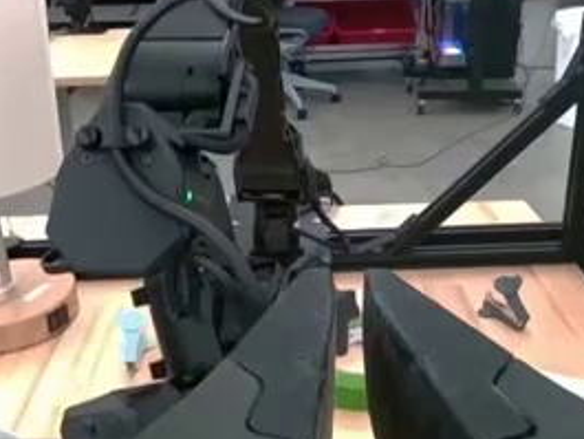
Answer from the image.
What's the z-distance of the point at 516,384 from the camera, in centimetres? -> 7.1 cm.
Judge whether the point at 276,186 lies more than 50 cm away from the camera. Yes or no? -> Yes.
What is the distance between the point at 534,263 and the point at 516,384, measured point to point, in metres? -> 0.829 m.
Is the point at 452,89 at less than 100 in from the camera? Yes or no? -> No.
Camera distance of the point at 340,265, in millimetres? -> 838 mm.
